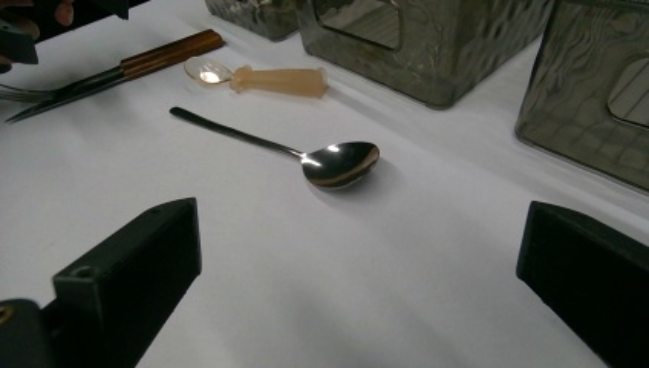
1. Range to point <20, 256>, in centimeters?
19.3 cm
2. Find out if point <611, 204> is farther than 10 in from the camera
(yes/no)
no
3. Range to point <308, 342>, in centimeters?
13.2 cm
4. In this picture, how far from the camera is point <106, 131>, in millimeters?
266 mm
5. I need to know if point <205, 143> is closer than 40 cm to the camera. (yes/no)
yes
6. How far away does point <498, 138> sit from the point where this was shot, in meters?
0.190 m
